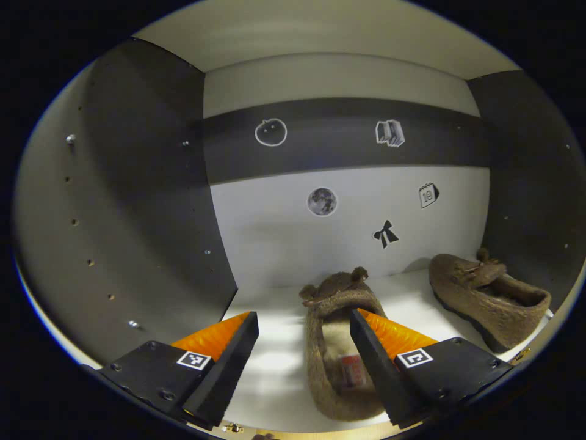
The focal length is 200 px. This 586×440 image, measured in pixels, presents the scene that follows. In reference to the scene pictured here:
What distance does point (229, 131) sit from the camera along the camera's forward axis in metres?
0.244

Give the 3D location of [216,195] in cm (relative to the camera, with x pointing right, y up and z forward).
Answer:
(-11.7, 4.2, 28.0)

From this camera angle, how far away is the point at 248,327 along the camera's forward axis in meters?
0.113

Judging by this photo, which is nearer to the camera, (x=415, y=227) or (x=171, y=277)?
(x=171, y=277)

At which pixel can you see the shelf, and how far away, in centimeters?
(272, 361), 16.3 centimeters

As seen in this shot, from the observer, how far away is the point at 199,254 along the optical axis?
23.0cm

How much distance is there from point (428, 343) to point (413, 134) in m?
0.286

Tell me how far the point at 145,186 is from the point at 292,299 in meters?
0.265

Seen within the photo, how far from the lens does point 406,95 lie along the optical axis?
0.198 m

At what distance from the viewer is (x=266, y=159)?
25.4 cm

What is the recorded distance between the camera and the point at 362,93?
208 mm

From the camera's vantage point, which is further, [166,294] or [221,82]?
[221,82]

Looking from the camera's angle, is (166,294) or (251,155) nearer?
(166,294)

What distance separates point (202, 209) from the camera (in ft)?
0.833

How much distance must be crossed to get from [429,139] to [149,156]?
0.360 m

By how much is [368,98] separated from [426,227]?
241 millimetres

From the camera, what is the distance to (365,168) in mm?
245

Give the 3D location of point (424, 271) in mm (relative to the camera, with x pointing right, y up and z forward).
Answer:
(235, -104, 282)
